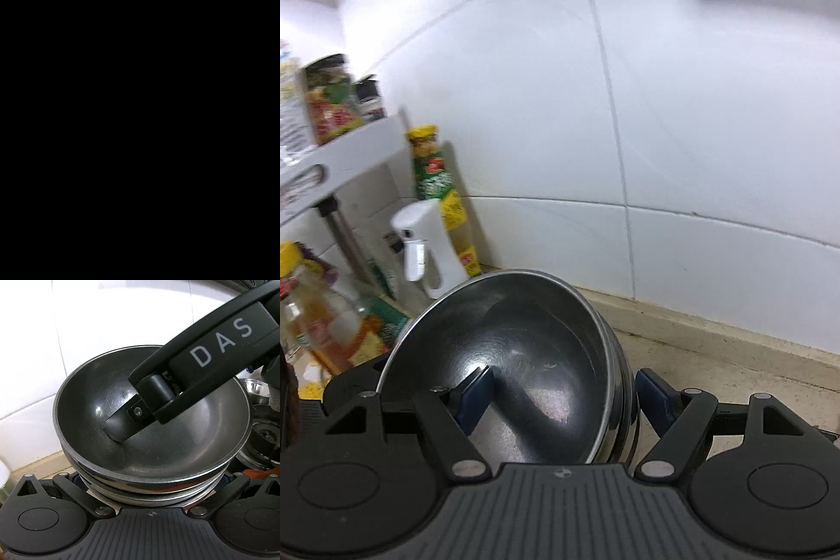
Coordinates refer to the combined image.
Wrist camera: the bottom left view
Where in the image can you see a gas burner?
(278, 439)

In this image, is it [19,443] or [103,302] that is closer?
[103,302]

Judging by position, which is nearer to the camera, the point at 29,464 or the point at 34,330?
the point at 34,330

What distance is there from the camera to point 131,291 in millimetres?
304

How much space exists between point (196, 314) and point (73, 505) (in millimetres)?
532

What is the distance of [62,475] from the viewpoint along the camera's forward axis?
89 mm

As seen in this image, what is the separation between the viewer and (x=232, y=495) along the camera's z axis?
0.209 ft

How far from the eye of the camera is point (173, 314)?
0.372 meters

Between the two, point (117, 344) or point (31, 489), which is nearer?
point (31, 489)

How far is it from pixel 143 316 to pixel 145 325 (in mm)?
26

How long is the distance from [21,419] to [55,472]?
155mm

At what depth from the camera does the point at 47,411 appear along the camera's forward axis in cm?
34.1

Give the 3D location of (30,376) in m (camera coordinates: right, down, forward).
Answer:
(-0.246, -0.097, 0.293)

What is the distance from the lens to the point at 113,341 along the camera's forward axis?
0.346 meters

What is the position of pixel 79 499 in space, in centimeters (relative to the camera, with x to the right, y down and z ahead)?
(-3.0, 3.7, 6.8)

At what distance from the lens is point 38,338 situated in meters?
0.267

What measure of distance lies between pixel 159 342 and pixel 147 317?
7.7cm

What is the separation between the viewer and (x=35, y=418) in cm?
33.1
